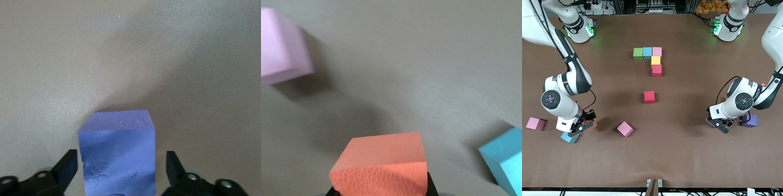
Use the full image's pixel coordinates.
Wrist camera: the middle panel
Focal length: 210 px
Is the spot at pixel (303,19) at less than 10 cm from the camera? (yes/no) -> no
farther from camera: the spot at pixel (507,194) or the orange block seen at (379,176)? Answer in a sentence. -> Depth comparison of the spot at pixel (507,194) and the orange block seen at (379,176): the farther is the spot at pixel (507,194).
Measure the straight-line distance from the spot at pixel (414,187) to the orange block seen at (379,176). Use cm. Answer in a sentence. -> The 3D distance between the spot at pixel (414,187) and the orange block seen at (379,176) comes to 2.2 cm.
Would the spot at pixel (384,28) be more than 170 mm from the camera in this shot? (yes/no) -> yes
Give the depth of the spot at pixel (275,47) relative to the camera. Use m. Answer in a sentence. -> The spot at pixel (275,47) lies at roughly 0.208 m from the camera.
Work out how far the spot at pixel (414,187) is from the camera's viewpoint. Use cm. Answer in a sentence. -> From the viewpoint of this photo, the spot at pixel (414,187) is 11.9 cm away.
